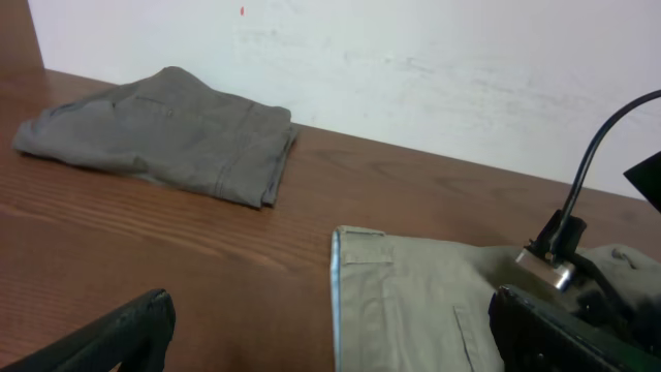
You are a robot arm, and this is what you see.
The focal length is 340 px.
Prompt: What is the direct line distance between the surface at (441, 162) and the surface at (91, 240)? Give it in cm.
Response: Approximately 50.8 centimetres

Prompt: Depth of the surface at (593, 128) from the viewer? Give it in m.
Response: Approximately 0.561 metres

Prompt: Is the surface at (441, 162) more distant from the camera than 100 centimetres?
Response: No

